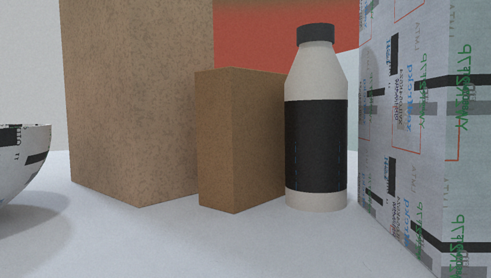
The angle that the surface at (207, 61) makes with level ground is 90°.
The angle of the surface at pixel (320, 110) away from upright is 0°.
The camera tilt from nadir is 85°.
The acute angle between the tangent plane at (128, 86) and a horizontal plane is 90°.
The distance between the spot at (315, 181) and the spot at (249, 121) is 68 mm.
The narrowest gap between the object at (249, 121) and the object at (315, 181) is 9 mm.
